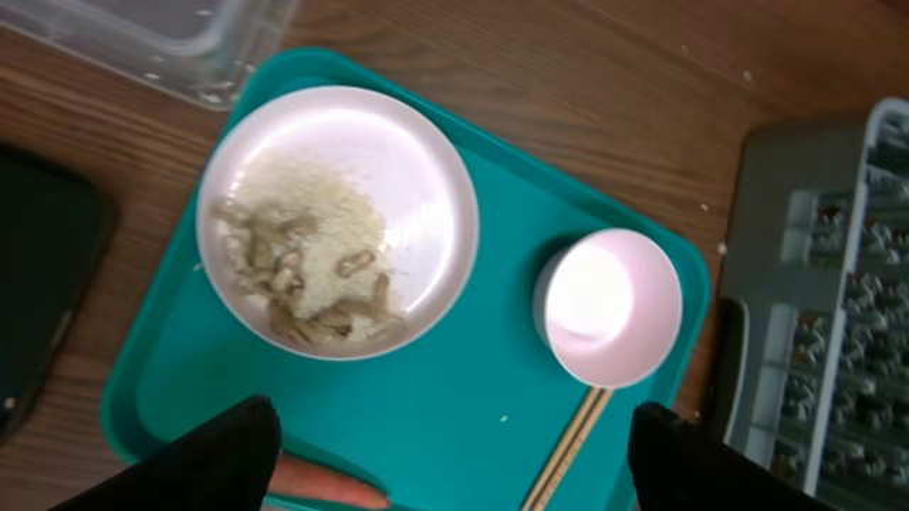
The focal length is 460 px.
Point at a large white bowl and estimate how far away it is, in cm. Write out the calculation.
Location: (345, 127)
Opposite edges: (238, 124), (435, 321)
Apparent size = √((435 - 238)² + (321 - 124)²) = 279 px
Actual size ≈ 18.6 cm
Depth = focal length · actual size / apparent size = 460 · 18.6 / 279 = 30.7 cm
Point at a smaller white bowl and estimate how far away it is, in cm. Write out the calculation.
Location: (607, 293)
Opposite edges: (552, 349), (673, 266)
Apparent size = √((673 - 552)² + (349 - 266)²) = 147 px
Actual size ≈ 11.5 cm
Depth = focal length · actual size / apparent size = 460 · 11.5 / 147 = 36.0 cm
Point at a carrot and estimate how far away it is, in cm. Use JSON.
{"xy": [304, 480], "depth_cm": 31.2}
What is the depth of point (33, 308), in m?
0.282
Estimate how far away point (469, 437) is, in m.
0.367
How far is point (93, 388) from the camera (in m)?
0.296
